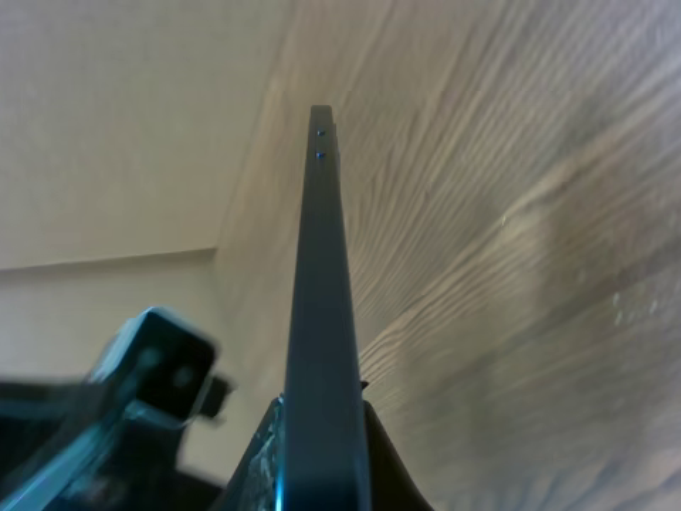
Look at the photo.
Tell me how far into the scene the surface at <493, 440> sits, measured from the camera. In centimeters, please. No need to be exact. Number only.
36

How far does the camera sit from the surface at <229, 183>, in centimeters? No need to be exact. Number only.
77

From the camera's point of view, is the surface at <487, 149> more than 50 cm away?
Nope.

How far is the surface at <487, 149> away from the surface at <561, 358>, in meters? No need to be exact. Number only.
0.15

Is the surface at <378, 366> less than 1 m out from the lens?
Yep.

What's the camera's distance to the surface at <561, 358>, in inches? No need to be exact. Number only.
12

